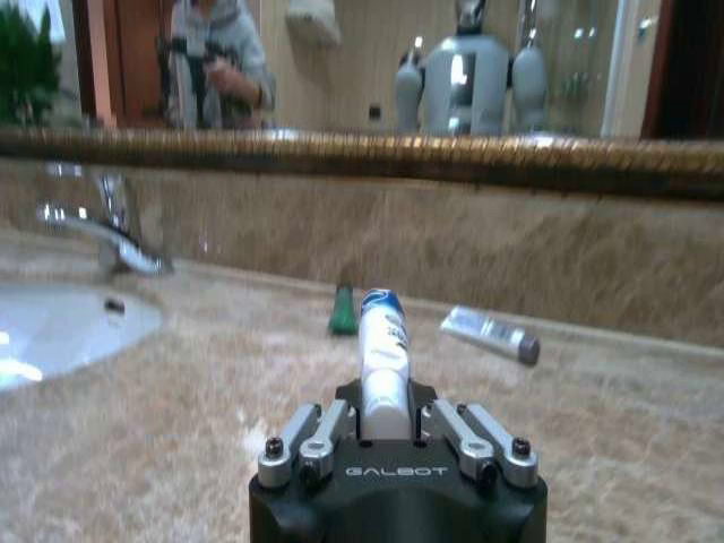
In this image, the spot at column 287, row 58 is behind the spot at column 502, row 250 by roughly 194.5cm.
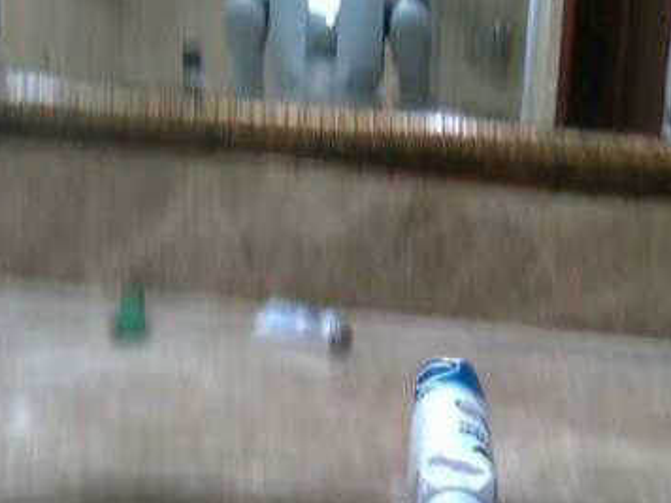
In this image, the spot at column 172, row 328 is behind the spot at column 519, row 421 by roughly 19.9cm.
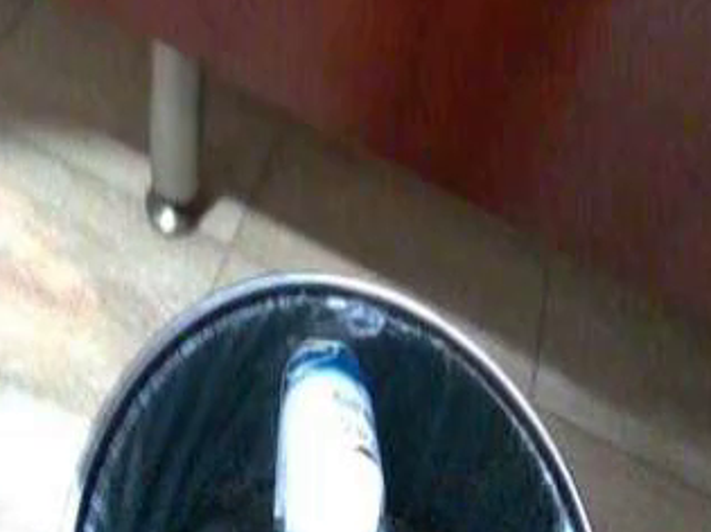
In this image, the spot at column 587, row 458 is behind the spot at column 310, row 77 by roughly 20.5cm.
